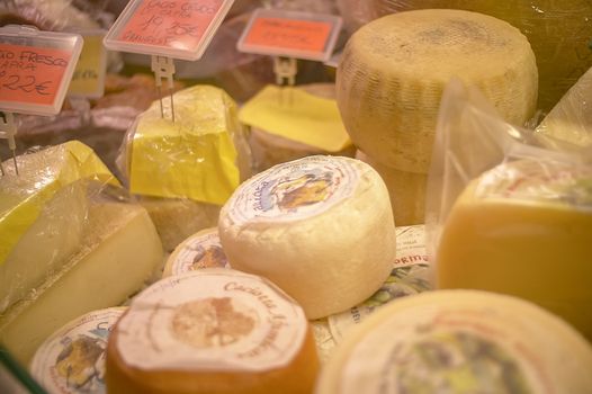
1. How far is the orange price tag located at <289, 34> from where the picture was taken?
About 108.2 centimetres.
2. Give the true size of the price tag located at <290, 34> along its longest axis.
About 10.0 centimetres.
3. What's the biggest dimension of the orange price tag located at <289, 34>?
About 8.4 centimetres.
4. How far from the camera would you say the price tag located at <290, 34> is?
About 108.2 centimetres.
